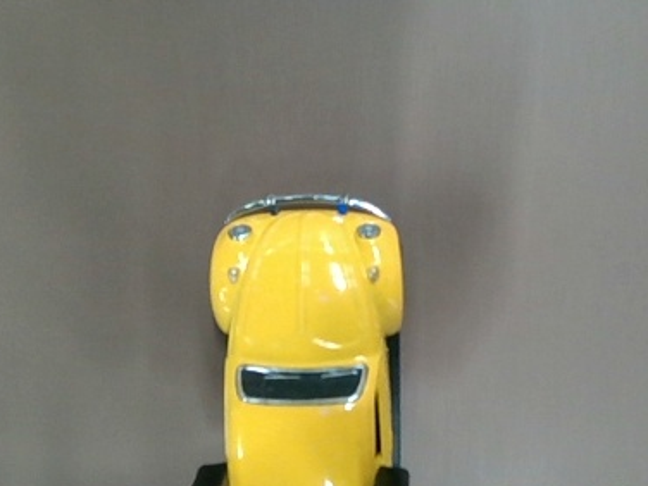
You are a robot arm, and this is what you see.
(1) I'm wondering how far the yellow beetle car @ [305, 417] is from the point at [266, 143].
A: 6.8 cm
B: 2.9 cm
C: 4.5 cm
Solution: A
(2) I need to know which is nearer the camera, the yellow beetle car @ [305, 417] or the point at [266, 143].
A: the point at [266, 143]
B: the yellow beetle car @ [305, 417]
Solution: B
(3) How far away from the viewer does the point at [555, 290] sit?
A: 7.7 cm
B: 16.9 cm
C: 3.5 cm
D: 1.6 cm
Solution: B
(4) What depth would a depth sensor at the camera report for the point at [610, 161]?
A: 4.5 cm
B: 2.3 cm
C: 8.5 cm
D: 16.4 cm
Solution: D
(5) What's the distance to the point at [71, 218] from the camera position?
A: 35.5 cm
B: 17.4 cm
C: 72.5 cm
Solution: B
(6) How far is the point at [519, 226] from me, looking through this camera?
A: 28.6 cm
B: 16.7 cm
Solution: B
